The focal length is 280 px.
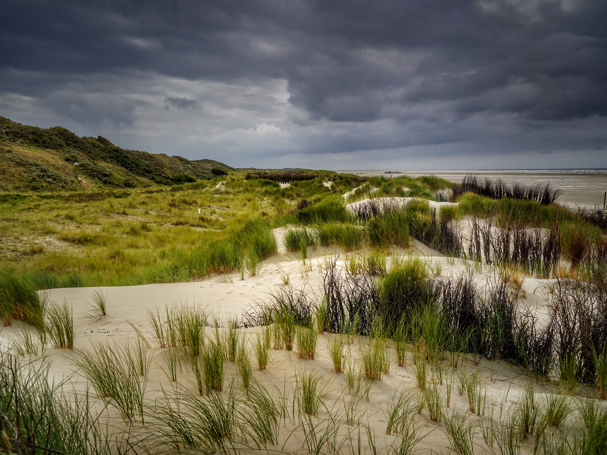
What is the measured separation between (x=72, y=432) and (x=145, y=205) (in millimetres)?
16929

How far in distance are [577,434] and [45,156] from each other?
1389 inches

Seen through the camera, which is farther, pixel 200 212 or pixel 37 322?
pixel 200 212

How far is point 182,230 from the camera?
10.9 meters

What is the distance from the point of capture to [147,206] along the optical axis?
622 inches

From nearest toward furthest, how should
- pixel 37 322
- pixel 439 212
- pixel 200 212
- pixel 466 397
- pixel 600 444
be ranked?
pixel 600 444
pixel 466 397
pixel 37 322
pixel 439 212
pixel 200 212

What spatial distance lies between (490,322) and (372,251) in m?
2.66

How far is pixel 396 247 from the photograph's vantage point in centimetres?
631

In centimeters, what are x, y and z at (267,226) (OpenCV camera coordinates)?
(-110, -2, 848)

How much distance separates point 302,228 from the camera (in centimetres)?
779

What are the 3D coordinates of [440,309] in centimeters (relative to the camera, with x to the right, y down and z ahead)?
(151, 90, 311)

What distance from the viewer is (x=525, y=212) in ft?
28.2

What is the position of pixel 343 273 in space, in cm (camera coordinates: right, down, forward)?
(69, 79, 487)

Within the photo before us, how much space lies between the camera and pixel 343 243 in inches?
257

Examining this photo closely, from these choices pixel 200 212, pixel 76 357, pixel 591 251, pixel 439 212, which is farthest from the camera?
pixel 200 212

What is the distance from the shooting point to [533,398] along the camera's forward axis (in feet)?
5.82

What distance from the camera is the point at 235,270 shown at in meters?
6.00

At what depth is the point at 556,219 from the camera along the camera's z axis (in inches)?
214

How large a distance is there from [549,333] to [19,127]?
4541 centimetres

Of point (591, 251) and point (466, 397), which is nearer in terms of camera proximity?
point (466, 397)

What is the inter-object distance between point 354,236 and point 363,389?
4.67m

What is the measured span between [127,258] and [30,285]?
11.4 feet

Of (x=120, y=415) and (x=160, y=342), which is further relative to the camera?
(x=160, y=342)
